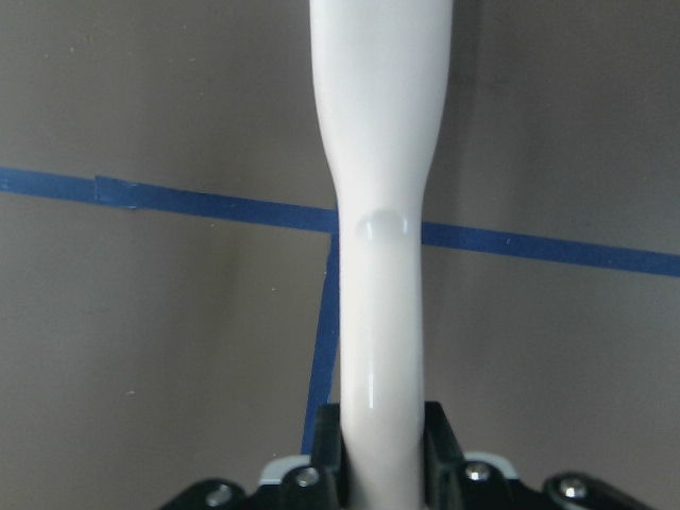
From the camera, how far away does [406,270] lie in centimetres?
13.5

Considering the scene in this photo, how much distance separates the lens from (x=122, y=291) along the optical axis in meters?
0.204

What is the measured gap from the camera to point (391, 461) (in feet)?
0.428

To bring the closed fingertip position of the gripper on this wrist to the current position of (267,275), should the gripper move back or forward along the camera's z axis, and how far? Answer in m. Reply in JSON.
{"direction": "forward", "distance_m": 0.046}

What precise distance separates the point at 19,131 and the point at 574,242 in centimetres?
22.8

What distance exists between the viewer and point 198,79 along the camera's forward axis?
0.187m

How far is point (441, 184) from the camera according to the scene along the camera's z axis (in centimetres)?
20.0

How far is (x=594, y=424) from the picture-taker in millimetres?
228

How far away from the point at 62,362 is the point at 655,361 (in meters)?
0.262

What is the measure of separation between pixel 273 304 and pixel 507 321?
0.334 ft

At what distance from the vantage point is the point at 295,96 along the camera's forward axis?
0.190m

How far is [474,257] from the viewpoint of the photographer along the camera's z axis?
0.682ft

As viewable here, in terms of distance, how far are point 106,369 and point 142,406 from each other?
2.3 cm

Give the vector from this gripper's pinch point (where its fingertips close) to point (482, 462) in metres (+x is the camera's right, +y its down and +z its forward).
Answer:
(0.022, -0.010, -0.043)

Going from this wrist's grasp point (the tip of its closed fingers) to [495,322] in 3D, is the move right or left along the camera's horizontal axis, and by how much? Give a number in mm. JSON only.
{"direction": "right", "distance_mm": 54}

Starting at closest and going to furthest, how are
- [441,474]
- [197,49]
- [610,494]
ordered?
[610,494] < [441,474] < [197,49]

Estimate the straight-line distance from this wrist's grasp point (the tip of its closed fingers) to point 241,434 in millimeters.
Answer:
87

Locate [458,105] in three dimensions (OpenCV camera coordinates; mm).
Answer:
(44, -58, 194)

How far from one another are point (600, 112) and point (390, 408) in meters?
0.149

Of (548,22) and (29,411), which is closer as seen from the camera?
(548,22)

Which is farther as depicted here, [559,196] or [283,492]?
[559,196]

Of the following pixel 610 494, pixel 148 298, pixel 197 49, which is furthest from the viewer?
pixel 148 298

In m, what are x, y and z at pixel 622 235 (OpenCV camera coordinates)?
(0.117, -0.007, 0.209)

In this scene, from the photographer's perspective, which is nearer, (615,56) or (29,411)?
(615,56)

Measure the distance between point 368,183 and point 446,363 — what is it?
0.114 m

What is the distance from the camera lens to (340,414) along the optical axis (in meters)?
0.139

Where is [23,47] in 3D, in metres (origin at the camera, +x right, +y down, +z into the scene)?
(-0.120, -0.076, 0.182)
